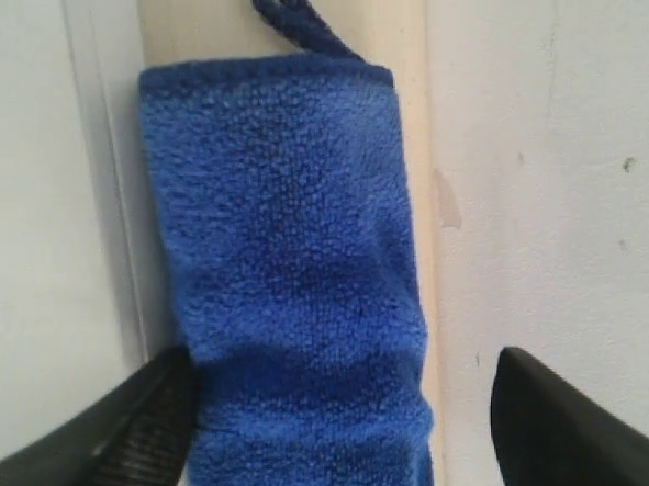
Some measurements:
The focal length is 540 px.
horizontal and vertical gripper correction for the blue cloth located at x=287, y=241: left: 12 millimeters, up: 34 millimeters
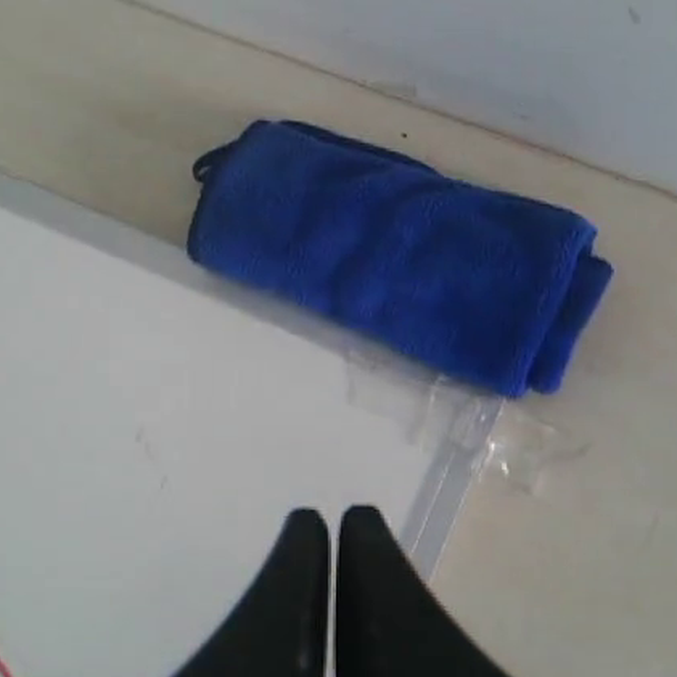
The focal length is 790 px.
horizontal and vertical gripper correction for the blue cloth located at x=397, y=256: right: 24 millimeters, up: 5 millimeters
